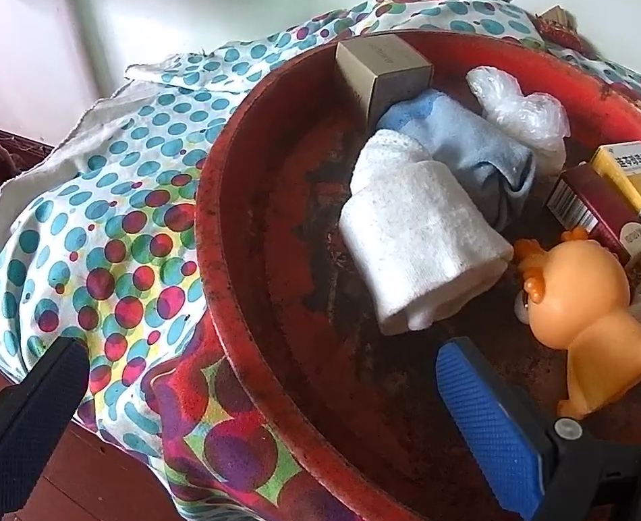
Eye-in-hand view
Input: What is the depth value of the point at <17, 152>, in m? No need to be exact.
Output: Approximately 0.97 m.
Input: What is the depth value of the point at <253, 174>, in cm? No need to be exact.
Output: 21 cm from the camera.
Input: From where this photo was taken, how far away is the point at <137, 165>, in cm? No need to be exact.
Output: That's 38 cm.
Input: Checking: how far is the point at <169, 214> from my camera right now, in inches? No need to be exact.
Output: Around 13 in.
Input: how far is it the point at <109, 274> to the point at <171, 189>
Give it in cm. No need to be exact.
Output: I get 9 cm.
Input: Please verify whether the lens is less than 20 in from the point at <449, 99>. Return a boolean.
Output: True
